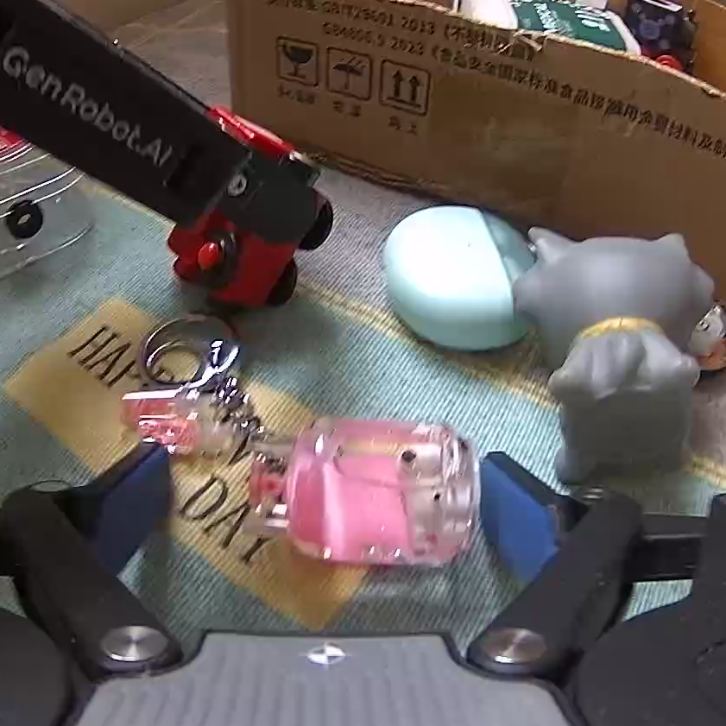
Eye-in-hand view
Horizontally in the image, is the grey figurine on the left or the right of the mint case @ (451, 279)?
(A) right
(B) left
Answer: A
Would a robot that picked up the pink keychain charm and carried it to the mint case @ (451, 279) need to move it farther from the camera or closer to the camera?
(A) closer
(B) farther
Answer: B
With the pink keychain charm as the goal, is the required motion of the grey figurine to the left or to the right in the image?
(A) left
(B) right
Answer: A
